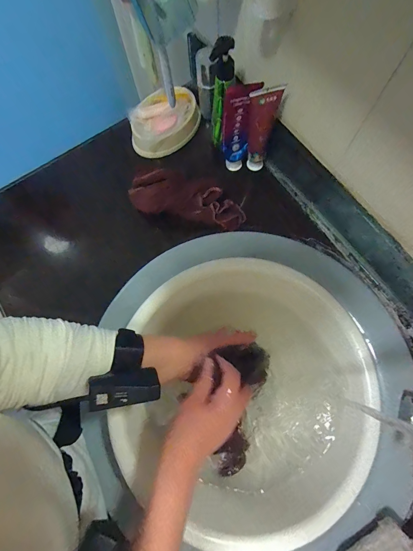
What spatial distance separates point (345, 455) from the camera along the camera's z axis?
40.1cm

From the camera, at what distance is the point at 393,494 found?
1.251ft

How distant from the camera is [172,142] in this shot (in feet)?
1.76

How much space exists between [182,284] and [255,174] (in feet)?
1.13

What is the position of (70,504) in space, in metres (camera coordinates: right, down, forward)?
(-0.127, 0.214, 0.264)

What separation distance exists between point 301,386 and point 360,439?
3.96 inches

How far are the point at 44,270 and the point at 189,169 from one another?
2.878 feet

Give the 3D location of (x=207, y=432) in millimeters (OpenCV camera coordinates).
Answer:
(2, 170, 305)

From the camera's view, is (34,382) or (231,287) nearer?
(34,382)

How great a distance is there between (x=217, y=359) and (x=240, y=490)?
23.1 cm

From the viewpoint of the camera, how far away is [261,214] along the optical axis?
0.69m

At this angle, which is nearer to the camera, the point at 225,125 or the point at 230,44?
the point at 230,44

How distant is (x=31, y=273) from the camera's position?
3.744 ft

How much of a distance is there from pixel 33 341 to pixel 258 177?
1.781 feet

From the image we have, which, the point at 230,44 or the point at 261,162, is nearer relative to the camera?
the point at 230,44

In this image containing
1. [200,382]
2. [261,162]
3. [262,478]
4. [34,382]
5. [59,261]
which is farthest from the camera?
[59,261]

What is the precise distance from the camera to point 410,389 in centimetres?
41.0

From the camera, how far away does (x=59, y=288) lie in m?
1.24

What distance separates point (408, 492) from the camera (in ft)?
1.23

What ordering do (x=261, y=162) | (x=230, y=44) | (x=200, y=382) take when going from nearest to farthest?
(x=200, y=382), (x=230, y=44), (x=261, y=162)

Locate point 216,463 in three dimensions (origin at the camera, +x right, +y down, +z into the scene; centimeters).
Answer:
(1.6, 29.2, 44.0)

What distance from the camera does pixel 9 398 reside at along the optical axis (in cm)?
26.2

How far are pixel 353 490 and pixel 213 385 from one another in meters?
0.24
